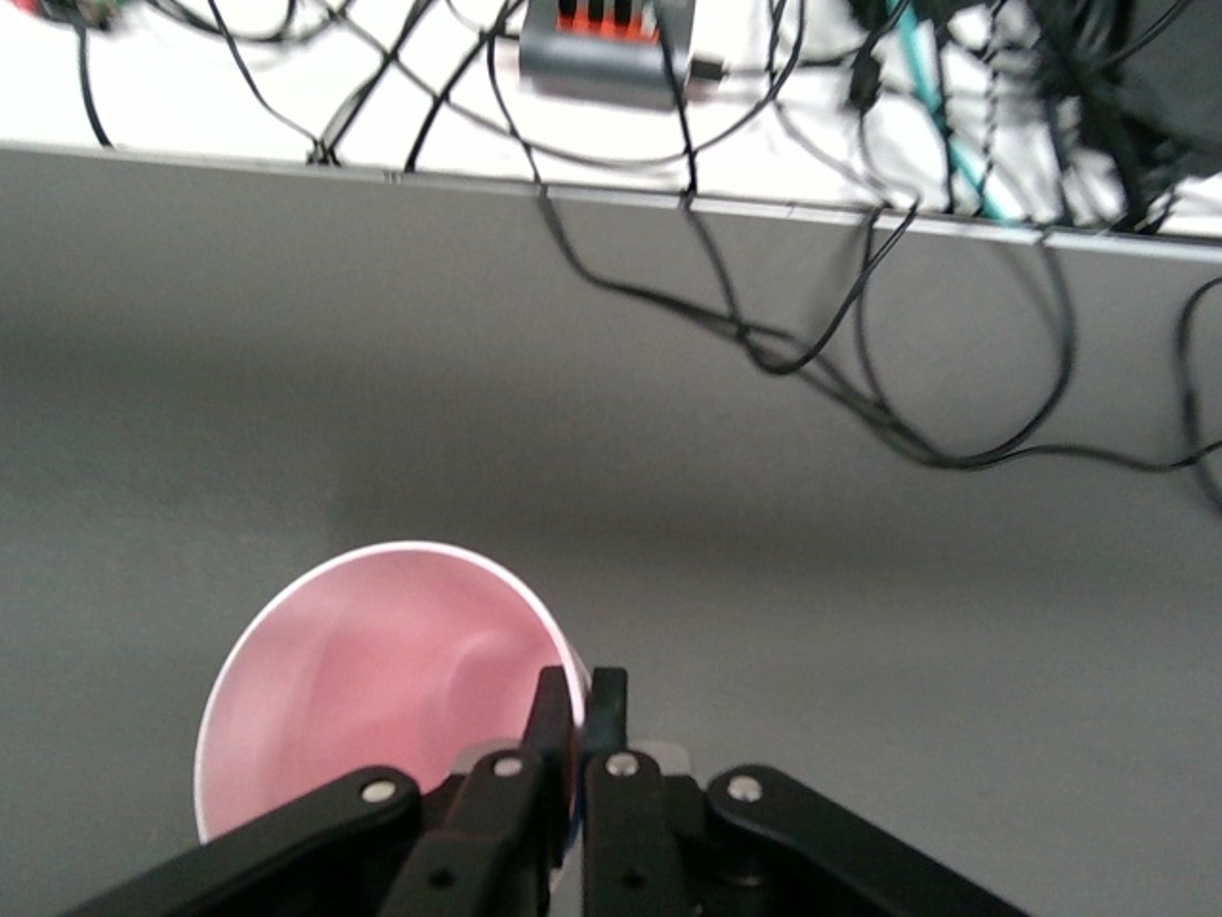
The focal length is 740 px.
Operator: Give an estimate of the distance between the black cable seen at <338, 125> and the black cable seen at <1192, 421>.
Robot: 49.7 cm
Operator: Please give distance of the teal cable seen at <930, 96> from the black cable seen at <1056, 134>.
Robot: 7.5 cm
